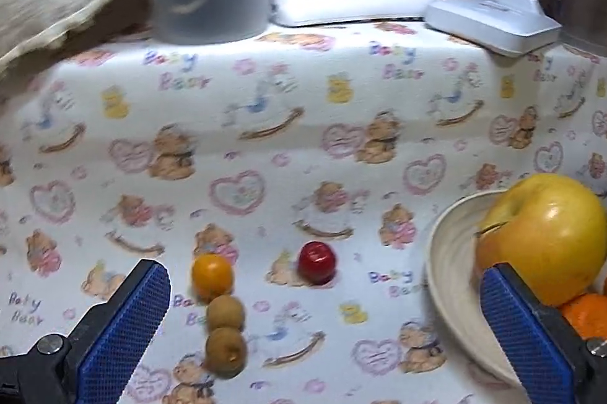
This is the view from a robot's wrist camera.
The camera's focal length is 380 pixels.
<question>How wide is the apple @ (315, 262), for grasping purposes in mm? Just the number.</question>
<answer>25</answer>
<question>Of the apple @ (315, 262) and the large yellow fruit, which is a longer way from the camera?</question>
<answer>apple</answer>
<question>Estimate the distance from the camera to the cream plate. Report lengths in mm. Just the number.</question>
<answer>267</answer>
